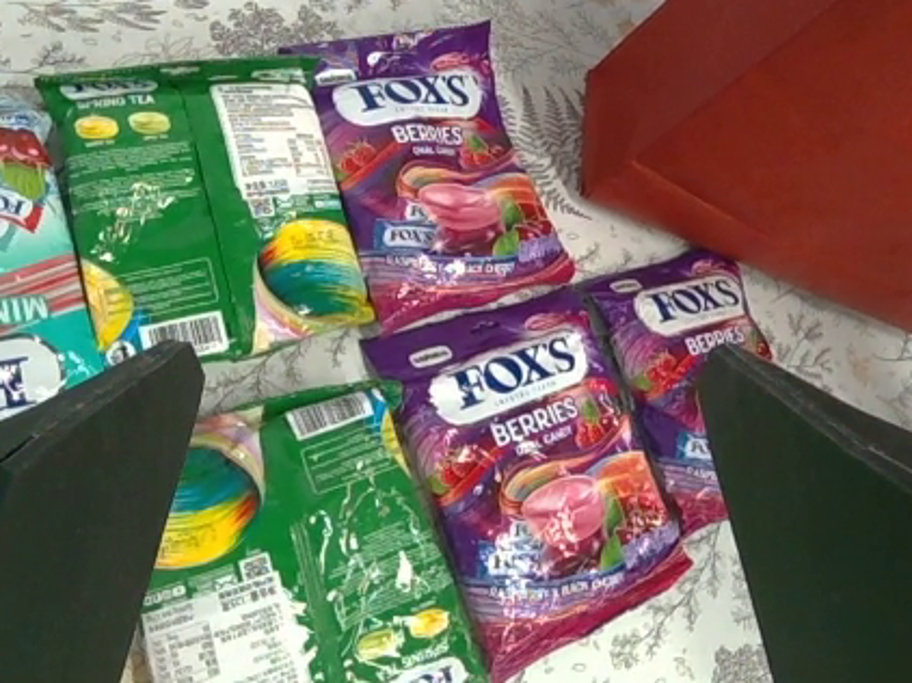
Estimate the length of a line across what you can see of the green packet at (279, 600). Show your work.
Actual span: about 12.7 cm
Endpoints: (146, 636), (444, 557)
Span in pixels = sqrt((444 - 146)^2 + (636 - 557)^2) = 308 px
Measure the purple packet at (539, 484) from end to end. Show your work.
Actual span: about 17.0 cm
Endpoints: (473, 314), (594, 627)
Span in pixels = sqrt((594 - 473)^2 + (627 - 314)^2) = 336 px
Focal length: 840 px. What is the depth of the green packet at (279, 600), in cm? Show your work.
Distance from the camera = focal length * actual span / span in pixels = 840 * 12.7 / 308 = 34.6 cm
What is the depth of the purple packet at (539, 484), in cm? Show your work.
Distance from the camera = focal length * actual span / span in pixels = 840 * 17.0 / 336 = 42.5 cm
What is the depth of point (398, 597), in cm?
36.1
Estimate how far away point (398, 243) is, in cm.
43.4
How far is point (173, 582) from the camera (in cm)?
32.7
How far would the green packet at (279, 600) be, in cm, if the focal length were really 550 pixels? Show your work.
Distance from the camera = focal length * actual span / span in pixels = 550 * 12.7 / 308 = 22.7 cm
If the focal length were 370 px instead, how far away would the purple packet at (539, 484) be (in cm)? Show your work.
Distance from the camera = focal length * actual span / span in pixels = 370 * 17.0 / 336 = 18.7 cm
